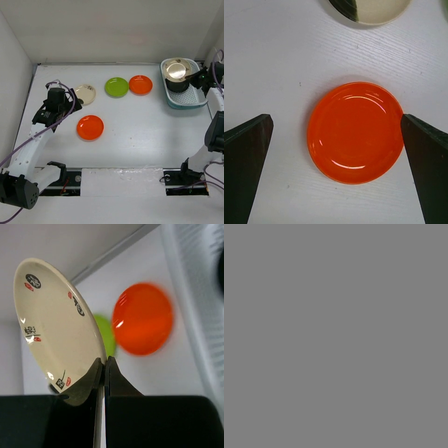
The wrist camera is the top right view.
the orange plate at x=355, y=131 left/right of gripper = right
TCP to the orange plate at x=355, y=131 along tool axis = 0.08 metres
